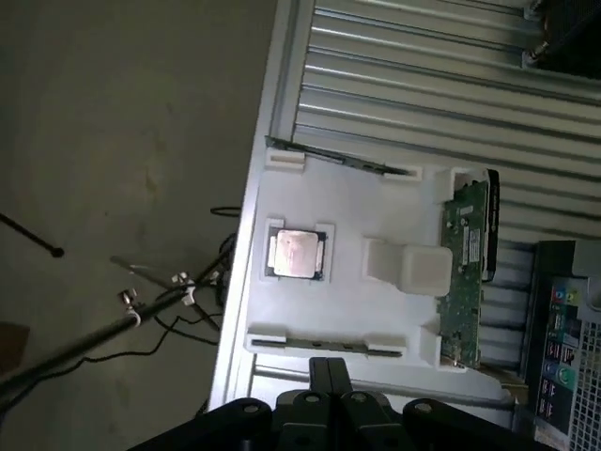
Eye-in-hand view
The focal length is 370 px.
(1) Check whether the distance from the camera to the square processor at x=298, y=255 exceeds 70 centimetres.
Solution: No
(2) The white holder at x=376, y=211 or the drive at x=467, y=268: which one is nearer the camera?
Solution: The drive
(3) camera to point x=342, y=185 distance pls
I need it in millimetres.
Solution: Approximately 353 millimetres
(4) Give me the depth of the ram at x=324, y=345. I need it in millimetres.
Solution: Approximately 340 millimetres
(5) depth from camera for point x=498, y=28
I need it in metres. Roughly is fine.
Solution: Approximately 0.37 metres
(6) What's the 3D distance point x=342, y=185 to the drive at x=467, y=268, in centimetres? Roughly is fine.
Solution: Approximately 13 centimetres
